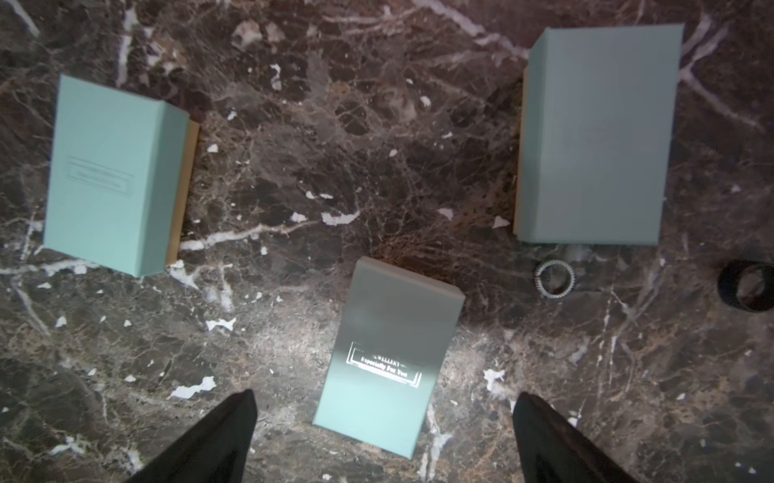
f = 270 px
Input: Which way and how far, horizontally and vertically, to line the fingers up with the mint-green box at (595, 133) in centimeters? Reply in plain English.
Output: Slide 8.7 cm to the right and 7.7 cm up.
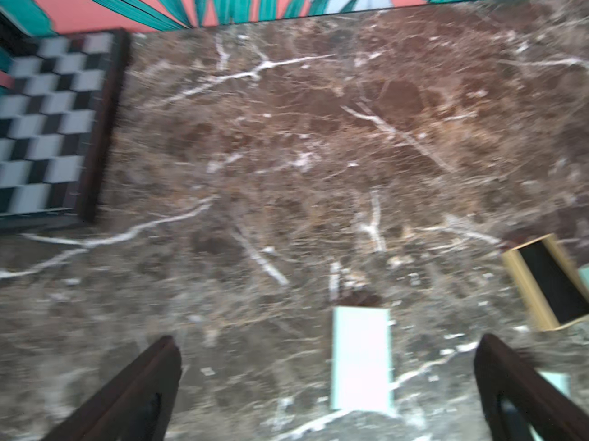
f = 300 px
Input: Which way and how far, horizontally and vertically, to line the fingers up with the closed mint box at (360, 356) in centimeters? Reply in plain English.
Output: Slide 3.3 cm to the right and 17.7 cm down.
